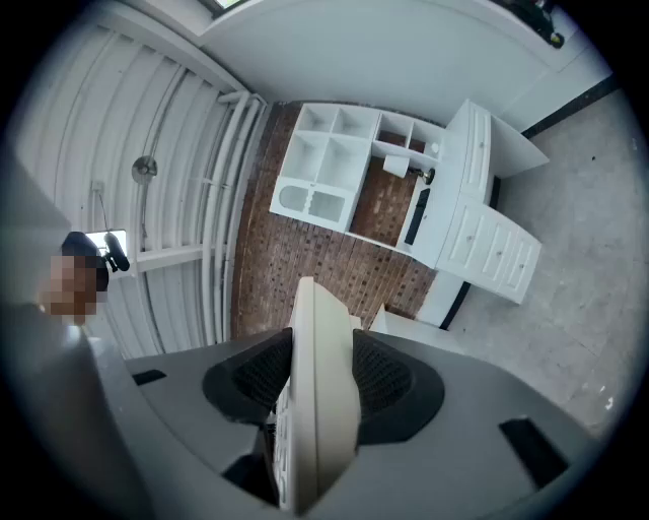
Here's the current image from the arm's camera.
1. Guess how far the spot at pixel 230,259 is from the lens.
About 169.2cm
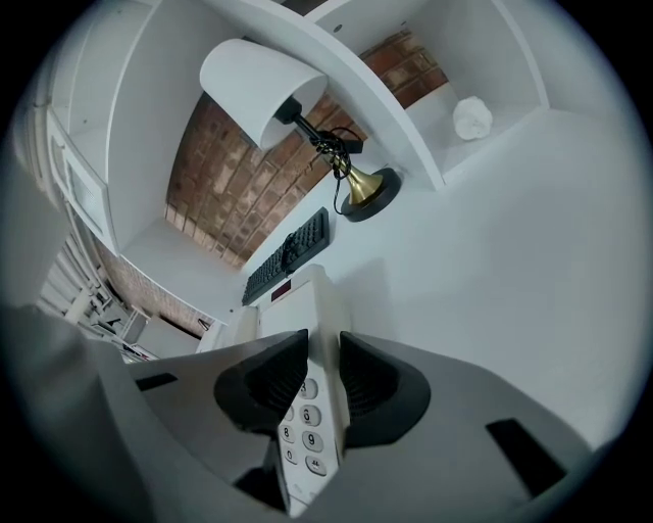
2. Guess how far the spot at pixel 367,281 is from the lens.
About 18.7cm
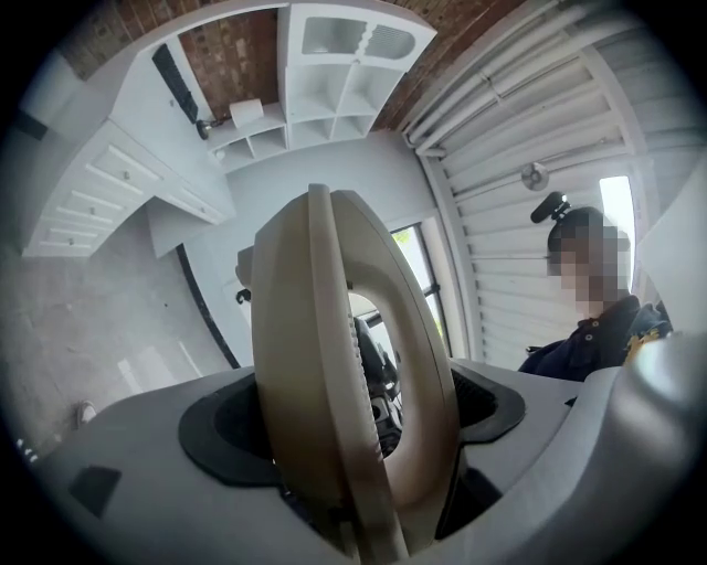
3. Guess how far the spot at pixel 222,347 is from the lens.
About 126.9cm
